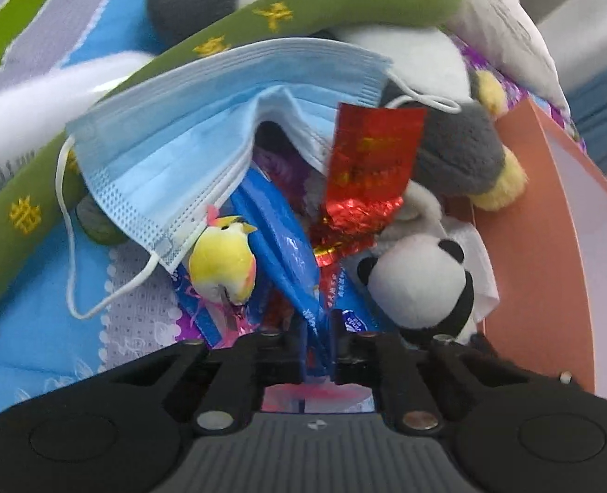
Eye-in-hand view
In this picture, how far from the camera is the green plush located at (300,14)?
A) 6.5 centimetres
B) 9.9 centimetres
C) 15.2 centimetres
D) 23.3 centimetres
C
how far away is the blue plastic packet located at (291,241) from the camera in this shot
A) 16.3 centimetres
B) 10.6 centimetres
A
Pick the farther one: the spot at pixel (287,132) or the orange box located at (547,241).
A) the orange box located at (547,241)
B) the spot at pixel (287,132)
A
